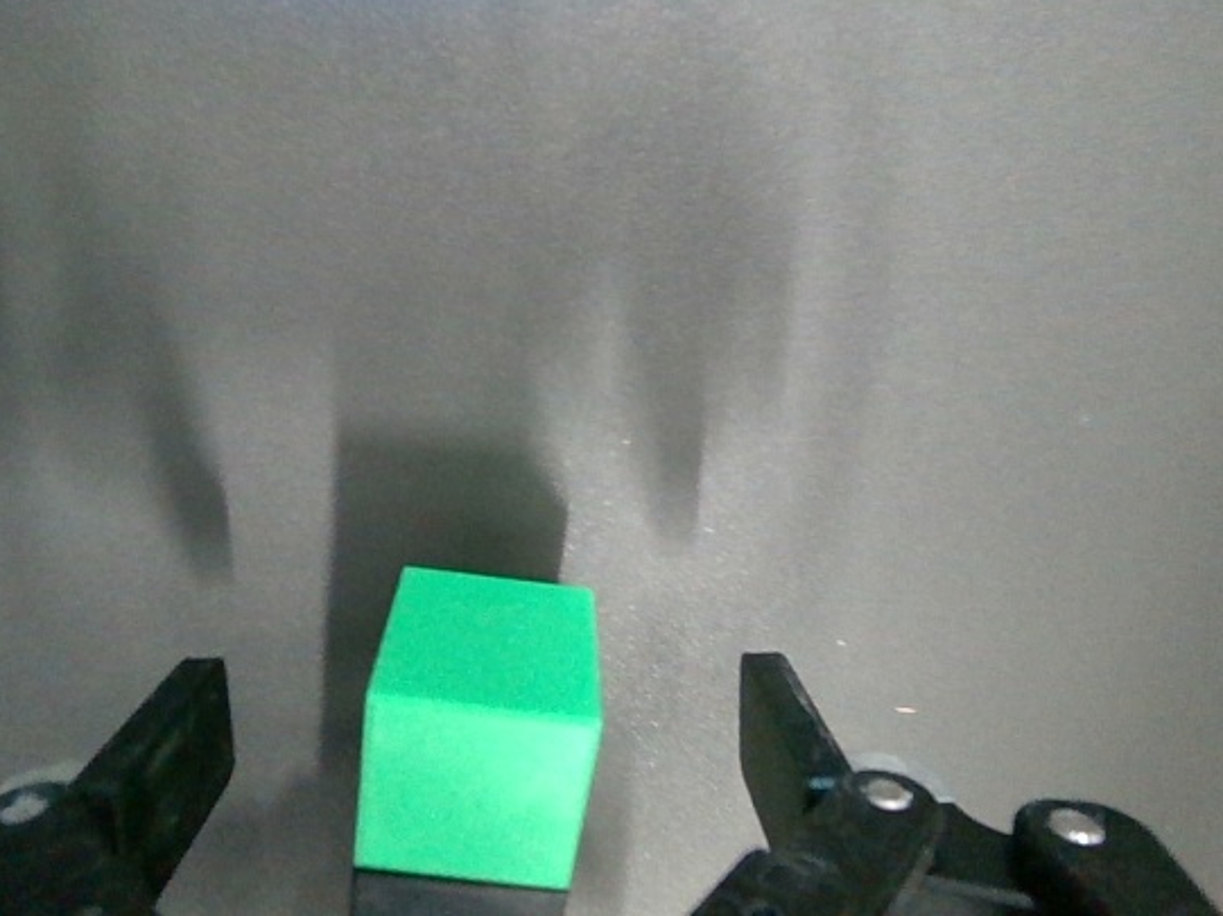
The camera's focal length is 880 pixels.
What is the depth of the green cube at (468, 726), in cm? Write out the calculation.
True span ≈ 3.6 cm
Endpoints: (367, 715), (598, 741)
Span in the image = sqrt((598 - 367)^2 + (741 - 715)^2) = 232 px
Depth = focal length * true span / span in the image = 880 * 3.6 / 232 = 13.7 cm
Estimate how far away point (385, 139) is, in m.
0.152
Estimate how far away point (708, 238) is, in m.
0.160
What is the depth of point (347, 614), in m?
0.180
